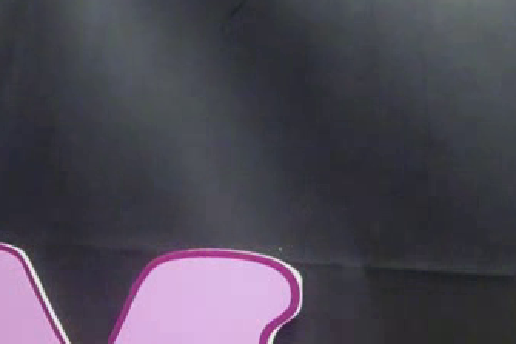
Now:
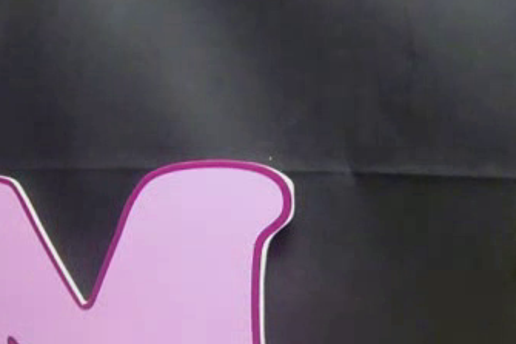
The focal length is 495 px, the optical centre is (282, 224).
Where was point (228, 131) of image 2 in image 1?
[239, 216]
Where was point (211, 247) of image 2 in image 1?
[216, 335]
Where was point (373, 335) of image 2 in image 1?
out of view
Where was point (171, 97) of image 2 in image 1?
[182, 177]
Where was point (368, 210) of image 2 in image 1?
[377, 305]
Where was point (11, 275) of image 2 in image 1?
[15, 342]
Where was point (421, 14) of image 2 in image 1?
[440, 99]
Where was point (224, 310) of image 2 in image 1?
out of view
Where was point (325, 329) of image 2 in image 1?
out of view
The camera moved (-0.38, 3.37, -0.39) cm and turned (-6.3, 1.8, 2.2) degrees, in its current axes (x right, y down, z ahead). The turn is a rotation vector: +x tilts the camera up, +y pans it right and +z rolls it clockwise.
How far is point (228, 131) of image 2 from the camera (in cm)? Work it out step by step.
Match in image 1: (239, 216)
Lens distortion: too large to triangulate
Estimated depth ≈ 34.8 cm
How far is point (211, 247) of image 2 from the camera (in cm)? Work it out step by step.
Match in image 1: (216, 335)
Lens distortion: too large to triangulate
Estimated depth ≈ 35.0 cm
